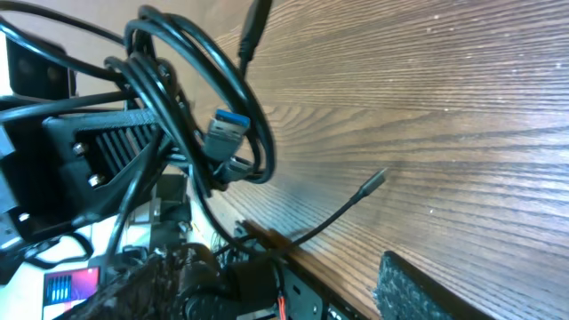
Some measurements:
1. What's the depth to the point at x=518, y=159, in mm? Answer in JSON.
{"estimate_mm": 189}
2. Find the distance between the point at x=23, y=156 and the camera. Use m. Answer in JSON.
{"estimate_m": 0.156}
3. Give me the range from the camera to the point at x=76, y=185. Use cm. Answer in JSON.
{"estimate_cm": 16.9}
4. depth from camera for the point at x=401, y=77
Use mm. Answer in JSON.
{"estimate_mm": 266}
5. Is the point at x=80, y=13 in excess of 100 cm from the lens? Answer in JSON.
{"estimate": false}
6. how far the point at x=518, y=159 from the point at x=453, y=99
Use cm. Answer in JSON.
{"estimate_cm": 6.4}
